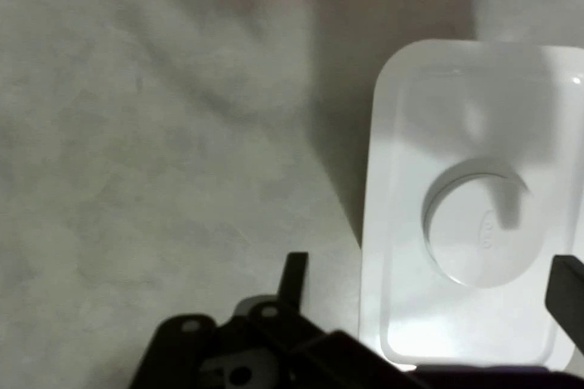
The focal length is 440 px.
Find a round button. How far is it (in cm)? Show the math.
Position in the image: (484, 227)
Edge pixels: (427, 242), (541, 219)
Span in the image = sqrt((541 - 427)^2 + (242 - 219)^2) = 116 px
Actual span ≈ 5.1 cm
Distance from the camera = focal length * actual span / span in the image = 440 * 5.1 / 116 = 19.3 cm
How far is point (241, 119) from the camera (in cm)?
35.5
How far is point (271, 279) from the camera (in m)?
0.38
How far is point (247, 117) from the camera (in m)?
0.35
